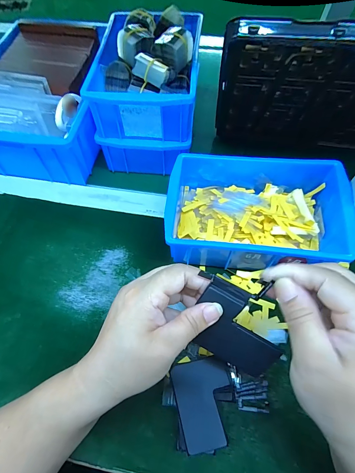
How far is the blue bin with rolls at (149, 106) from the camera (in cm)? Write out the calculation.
Edge pixels: (124, 11), (124, 139)
Actual span ≈ 17.1 cm
Apparent span = 139 − 11 = 128 px
Focal length ≈ 260 px
Depth = focal length × actual span ÷ apparent span = 260 × 17.1 ÷ 128 = 34.7 cm
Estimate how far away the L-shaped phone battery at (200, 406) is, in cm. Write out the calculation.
Edge pixels: (195, 360), (213, 452)
Actual span ≈ 8.9 cm
Apparent span = √((213 − 195)² + (452 − 360)²) = 94 px
Depth = focal length × actual span ÷ apparent span = 260 × 8.9 ÷ 94 = 24.6 cm
